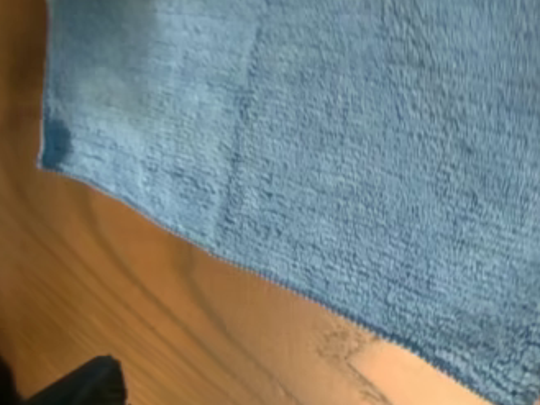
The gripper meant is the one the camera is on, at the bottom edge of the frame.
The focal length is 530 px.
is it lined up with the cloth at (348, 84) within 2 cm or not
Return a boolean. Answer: False
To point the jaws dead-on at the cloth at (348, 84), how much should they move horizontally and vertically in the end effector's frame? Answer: Right 0.7 cm; up 2.9 cm
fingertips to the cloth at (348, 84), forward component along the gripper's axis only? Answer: 12.5 cm
